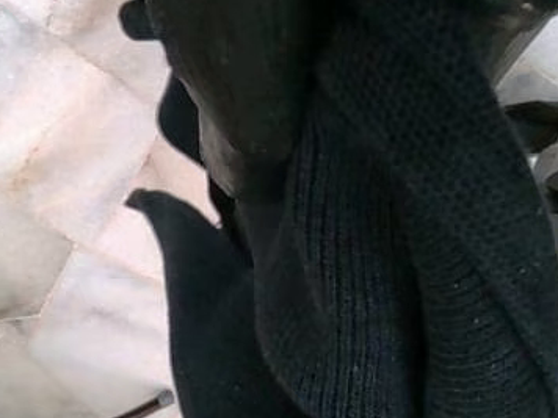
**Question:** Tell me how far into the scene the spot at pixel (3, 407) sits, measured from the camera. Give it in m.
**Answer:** 1.112

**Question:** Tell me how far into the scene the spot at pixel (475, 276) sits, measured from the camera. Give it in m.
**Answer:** 0.057

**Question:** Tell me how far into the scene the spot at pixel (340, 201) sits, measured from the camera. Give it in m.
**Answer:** 0.064

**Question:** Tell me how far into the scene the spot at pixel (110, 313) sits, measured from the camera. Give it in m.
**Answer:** 0.991

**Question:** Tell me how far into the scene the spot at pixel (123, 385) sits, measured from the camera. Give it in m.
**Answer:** 1.046

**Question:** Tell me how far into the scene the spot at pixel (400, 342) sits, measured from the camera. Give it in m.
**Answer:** 0.064

